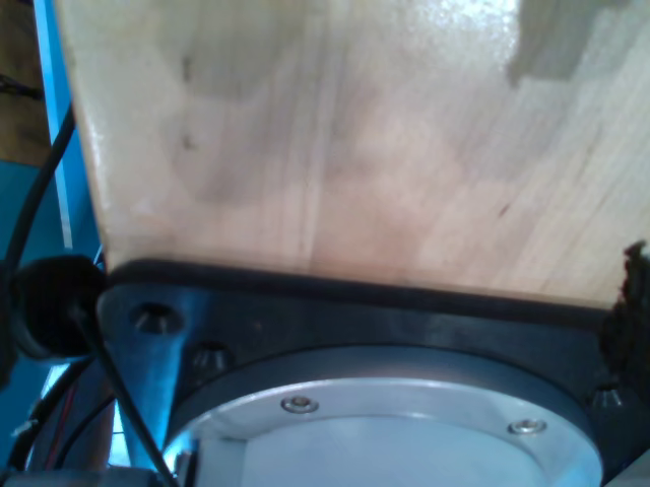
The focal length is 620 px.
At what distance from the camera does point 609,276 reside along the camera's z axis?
0.132 meters

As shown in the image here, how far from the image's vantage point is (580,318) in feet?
0.452

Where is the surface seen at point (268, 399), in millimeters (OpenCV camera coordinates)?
(-12, 34, 140)

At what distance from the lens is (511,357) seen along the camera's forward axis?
142 mm

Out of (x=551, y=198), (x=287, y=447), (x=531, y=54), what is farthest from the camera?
(x=287, y=447)

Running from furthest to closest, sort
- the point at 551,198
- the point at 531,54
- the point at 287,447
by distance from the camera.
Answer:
the point at 287,447 → the point at 551,198 → the point at 531,54

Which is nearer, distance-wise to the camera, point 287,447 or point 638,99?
point 638,99

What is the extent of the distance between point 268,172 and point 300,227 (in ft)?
0.049

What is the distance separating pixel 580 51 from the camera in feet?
0.314

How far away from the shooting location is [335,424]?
0.461 feet

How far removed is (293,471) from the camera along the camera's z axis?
0.447 ft

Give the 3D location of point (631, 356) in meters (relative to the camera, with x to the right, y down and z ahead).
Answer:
(0.063, 0.022, 0.127)

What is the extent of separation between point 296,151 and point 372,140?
14mm

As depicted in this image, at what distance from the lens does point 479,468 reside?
13.8cm

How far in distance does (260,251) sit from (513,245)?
0.170ft

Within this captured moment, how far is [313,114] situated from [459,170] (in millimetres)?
29

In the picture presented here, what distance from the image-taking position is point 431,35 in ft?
0.310

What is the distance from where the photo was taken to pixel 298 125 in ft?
0.350

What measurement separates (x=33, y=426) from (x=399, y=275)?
140mm

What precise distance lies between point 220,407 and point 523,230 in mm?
77

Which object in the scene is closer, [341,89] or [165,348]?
[341,89]

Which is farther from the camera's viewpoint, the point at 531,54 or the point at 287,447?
the point at 287,447

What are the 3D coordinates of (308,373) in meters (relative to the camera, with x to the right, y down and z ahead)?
(-0.003, 0.027, 0.134)
